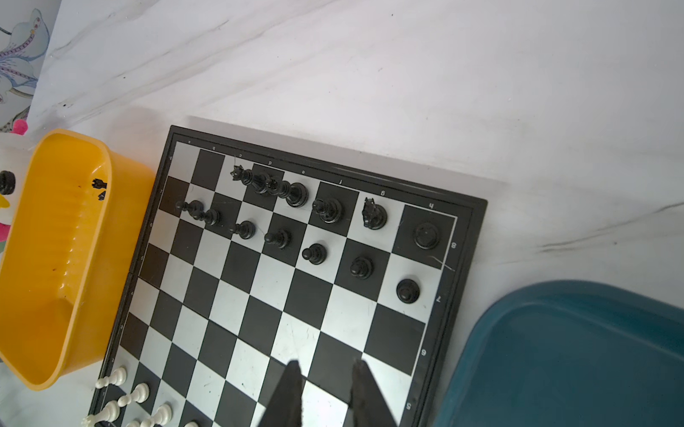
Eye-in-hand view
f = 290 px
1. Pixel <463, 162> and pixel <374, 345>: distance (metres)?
about 0.144 metres
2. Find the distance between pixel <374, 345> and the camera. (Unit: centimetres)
about 20.7 centimetres
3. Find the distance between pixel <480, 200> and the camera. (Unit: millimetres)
about 196 millimetres
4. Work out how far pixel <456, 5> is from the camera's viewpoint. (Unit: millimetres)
about 239 millimetres
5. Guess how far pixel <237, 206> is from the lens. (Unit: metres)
about 0.261 metres
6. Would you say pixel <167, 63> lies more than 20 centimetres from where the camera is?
yes
